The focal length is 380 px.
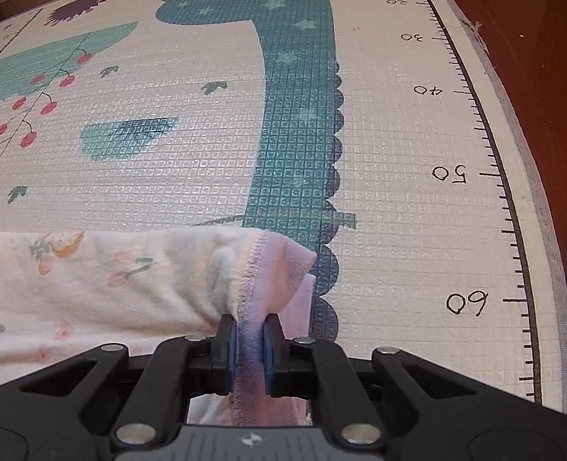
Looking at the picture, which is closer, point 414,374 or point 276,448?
point 276,448

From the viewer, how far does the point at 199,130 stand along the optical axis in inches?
12.58

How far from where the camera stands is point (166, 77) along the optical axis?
0.375 metres

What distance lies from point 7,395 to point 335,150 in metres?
0.271

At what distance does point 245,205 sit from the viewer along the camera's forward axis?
0.272m

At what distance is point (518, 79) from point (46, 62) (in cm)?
63.0

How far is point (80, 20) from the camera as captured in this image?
0.528 meters

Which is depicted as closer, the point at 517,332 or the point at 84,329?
the point at 84,329

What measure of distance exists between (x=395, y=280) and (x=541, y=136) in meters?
0.216

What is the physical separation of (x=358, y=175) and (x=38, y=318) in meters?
0.230

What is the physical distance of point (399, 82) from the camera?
331 millimetres

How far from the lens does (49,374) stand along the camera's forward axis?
0.070m

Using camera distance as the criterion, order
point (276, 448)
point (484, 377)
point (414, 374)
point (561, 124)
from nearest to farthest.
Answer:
1. point (276, 448)
2. point (414, 374)
3. point (484, 377)
4. point (561, 124)

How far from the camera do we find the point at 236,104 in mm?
333

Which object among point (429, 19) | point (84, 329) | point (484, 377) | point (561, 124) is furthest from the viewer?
point (429, 19)

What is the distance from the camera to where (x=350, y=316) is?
0.220 metres

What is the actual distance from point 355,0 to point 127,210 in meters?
0.394

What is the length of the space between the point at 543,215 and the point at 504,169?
0.048 metres

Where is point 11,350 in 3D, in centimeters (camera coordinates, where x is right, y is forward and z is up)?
(-14.9, 16.5, -6.7)

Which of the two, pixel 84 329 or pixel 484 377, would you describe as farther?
pixel 484 377

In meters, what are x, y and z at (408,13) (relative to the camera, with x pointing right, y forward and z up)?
(0.163, 0.408, 0.270)

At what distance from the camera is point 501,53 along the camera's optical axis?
0.362m

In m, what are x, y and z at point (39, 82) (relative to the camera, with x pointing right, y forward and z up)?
(-0.335, 0.427, 0.210)
